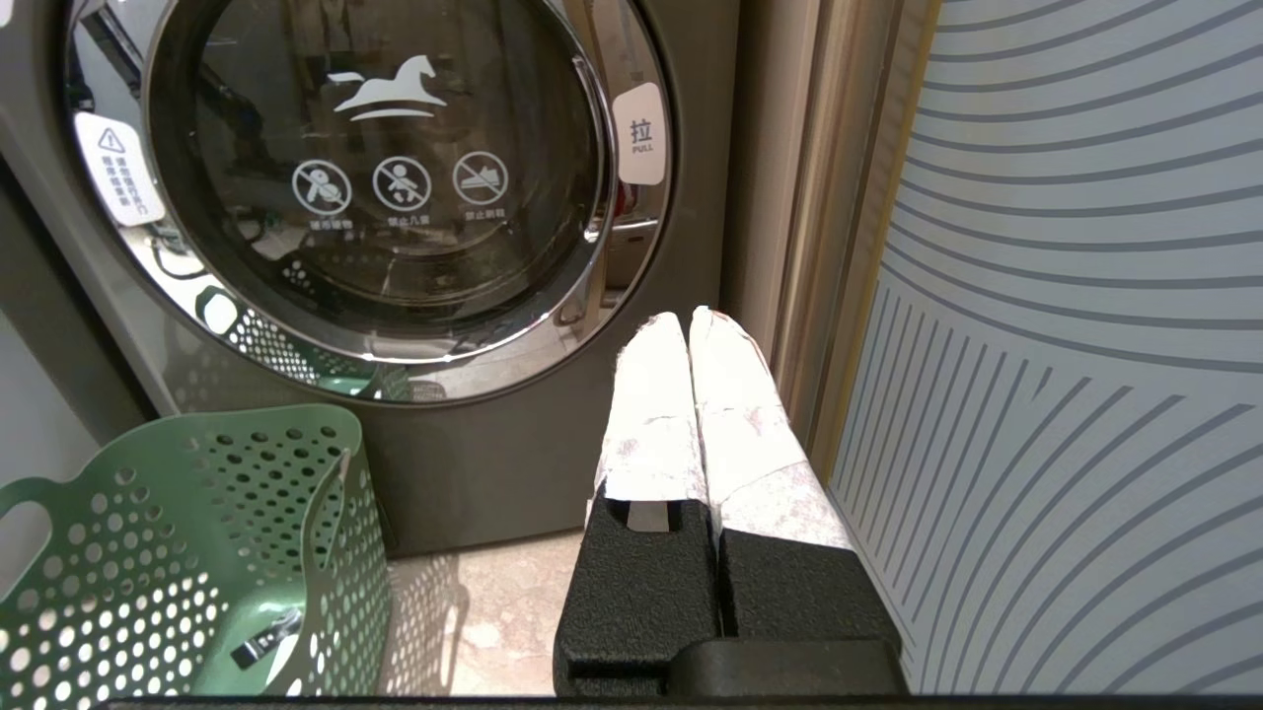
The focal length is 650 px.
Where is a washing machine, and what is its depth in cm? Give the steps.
Pixel: (375, 195)
Opposite edges: (76, 277), (718, 277)
Span in the image = 718 - 76 = 642 px
True span ~ 66.4 cm
Distance = focal length * true span / span in the image = 650 * 66.4 / 642 = 67.2 cm
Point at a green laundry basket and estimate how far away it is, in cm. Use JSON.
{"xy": [212, 550], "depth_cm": 80.7}
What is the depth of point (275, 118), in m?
0.565
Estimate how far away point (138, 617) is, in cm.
73.7
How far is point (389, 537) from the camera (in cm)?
88.0
